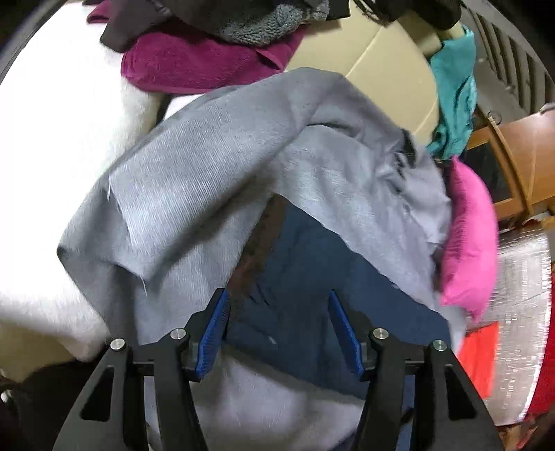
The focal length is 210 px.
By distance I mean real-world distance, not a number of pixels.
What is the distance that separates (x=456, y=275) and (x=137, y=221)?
0.52m

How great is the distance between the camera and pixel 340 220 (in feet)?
0.66

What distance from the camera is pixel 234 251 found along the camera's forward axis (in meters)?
0.14

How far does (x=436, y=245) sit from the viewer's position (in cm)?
42.4

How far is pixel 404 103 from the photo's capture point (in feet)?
1.00

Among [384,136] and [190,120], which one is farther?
[384,136]

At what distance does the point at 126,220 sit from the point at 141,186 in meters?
0.02

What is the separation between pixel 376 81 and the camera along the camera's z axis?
0.863ft

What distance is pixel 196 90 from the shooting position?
0.585ft

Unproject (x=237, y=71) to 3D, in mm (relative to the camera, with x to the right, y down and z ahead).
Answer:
(-45, -191, 185)

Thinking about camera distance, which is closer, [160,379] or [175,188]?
[160,379]

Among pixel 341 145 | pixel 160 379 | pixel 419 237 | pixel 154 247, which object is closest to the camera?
pixel 160 379

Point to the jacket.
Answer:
(295, 277)

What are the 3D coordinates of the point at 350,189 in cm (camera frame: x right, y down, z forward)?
(8.2, -5.3, 22.1)

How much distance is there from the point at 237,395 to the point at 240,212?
0.13 m

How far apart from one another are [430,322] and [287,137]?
0.30 meters

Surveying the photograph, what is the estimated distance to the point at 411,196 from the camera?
14.42 inches

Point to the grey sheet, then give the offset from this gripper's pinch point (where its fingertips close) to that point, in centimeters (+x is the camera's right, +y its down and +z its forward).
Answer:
[207,166], offset (-4.3, -7.9, -0.7)

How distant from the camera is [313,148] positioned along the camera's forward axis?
7.84 inches
